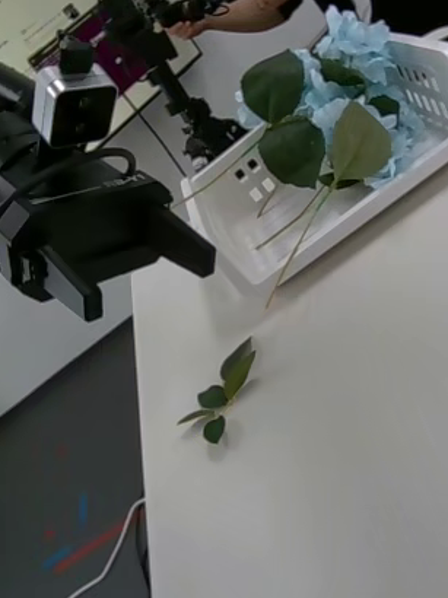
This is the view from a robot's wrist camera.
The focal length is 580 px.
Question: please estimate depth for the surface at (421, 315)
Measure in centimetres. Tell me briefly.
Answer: From the viewpoint of this photo, the surface at (421, 315) is 55 centimetres away.

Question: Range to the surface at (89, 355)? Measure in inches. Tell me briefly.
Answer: Looking through the camera, the surface at (89, 355) is about 112 inches away.

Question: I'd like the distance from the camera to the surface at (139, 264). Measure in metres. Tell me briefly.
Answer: The distance between the lens and the surface at (139, 264) is 0.40 metres.

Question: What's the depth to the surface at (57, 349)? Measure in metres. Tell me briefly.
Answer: Along the camera's viewing axis, the surface at (57, 349) is 2.82 metres out.

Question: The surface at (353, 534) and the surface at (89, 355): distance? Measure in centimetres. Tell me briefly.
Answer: Measured in 3D, the distance from the surface at (353, 534) to the surface at (89, 355) is 253 centimetres.

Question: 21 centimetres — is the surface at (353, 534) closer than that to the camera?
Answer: no

